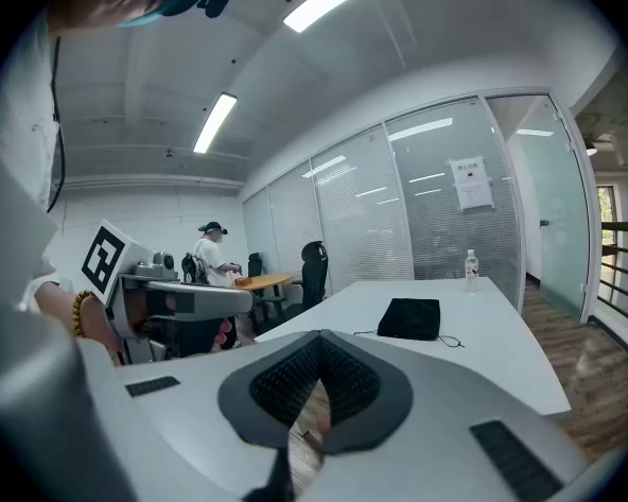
2 metres: is the spot at x=255, y=153 farther than that from the camera? (yes/no) yes
dist the spot at x=255, y=160 to the spot at x=191, y=191? A rough figure will do. 1.6 metres
I want to know how far the spot at x=369, y=151 is from the spot at x=472, y=227. A rough figure will do. 1.3 metres
Find the depth of the spot at x=228, y=157. A rough figure will do. 3.1 metres
Tell me by how much the spot at x=472, y=227 is farther from the camera than the spot at x=194, y=323. A rough figure will do. 0.9 metres
